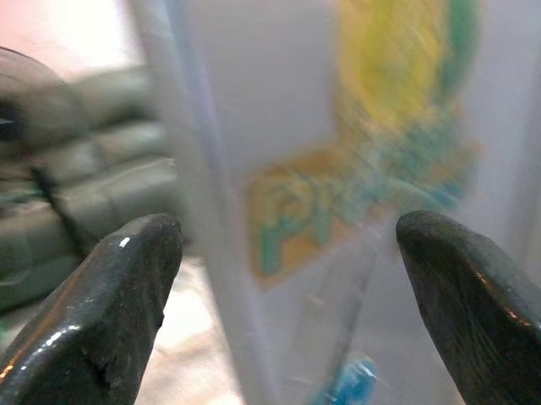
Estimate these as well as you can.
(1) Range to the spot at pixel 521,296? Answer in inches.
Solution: 2.4 inches
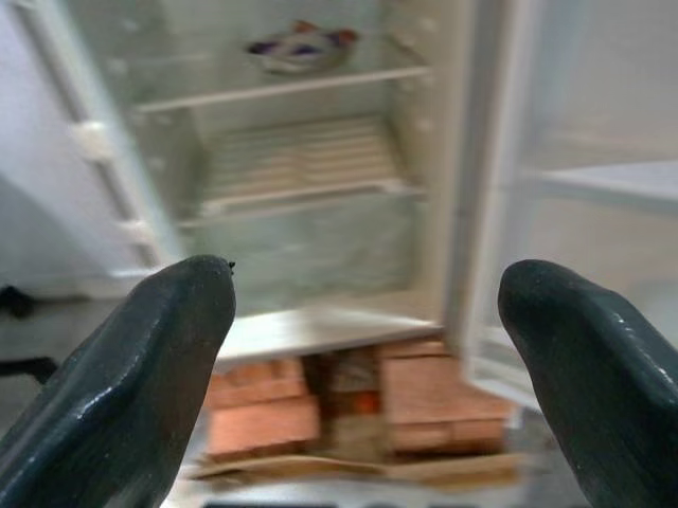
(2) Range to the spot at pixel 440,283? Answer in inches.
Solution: 27.8 inches
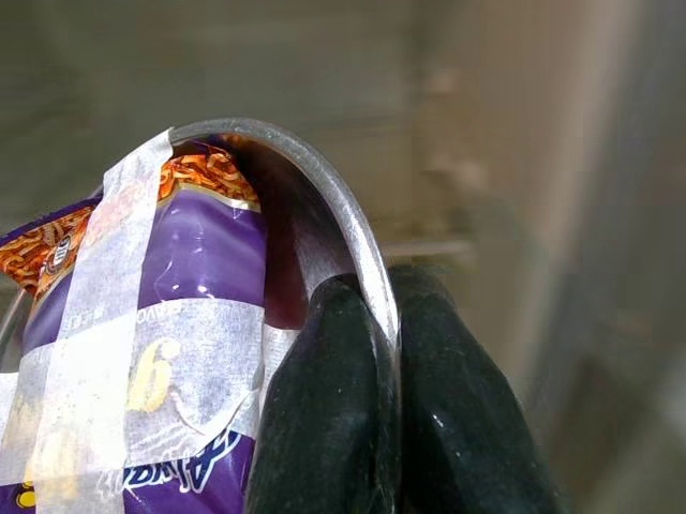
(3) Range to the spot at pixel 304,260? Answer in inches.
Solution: 5.0 inches
